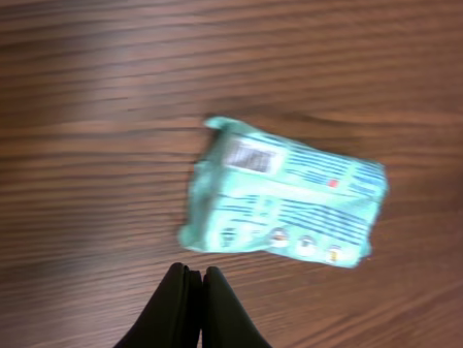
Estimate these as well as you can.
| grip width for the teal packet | 69 millimetres. |
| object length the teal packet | 116 millimetres. |
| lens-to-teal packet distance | 194 millimetres. |
